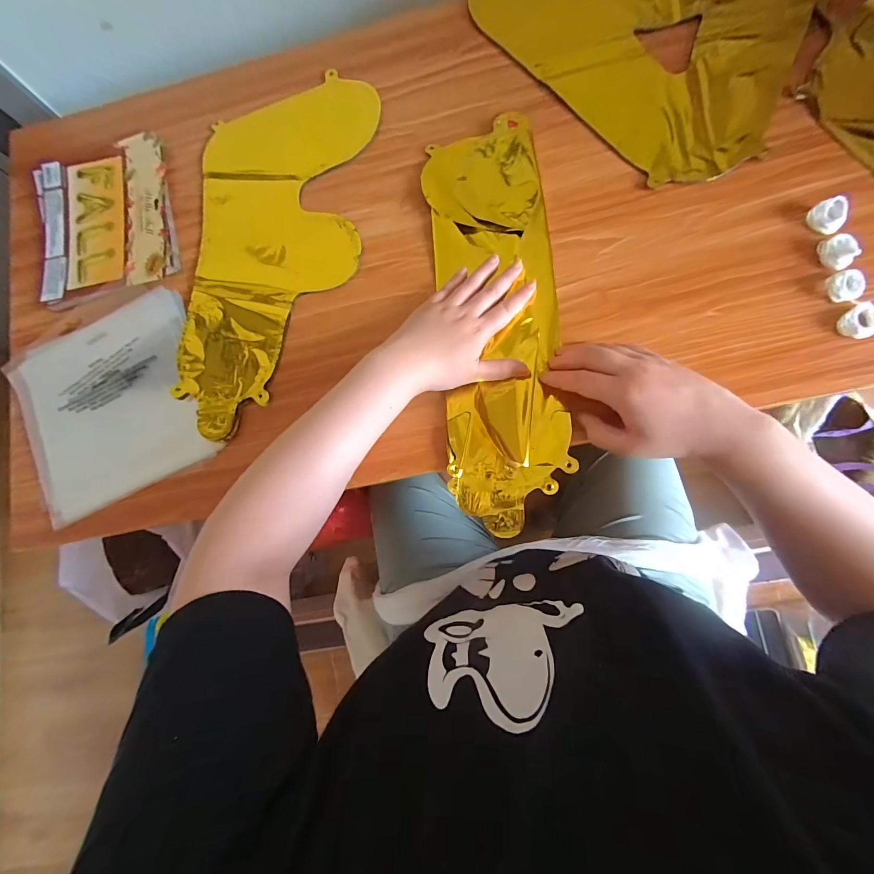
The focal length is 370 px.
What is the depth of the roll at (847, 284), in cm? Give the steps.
Edge pixels: (824, 285), (866, 285)
Physical size ≈ 3.9 cm
Size in the image = 866 − 824 = 42 px
Distance = focal length × physical size ÷ size in the image = 370 × 3.9 ÷ 42 = 34.4 cm
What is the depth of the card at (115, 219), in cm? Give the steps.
Edge pixels: (135, 134), (134, 286)
Physical size ≈ 18.5 cm
Size in the image = √((135 − 134)² + (286 − 134)²) = 152 px
Distance = focal length × physical size ÷ size in the image = 370 × 18.5 ÷ 152 = 45.0 cm
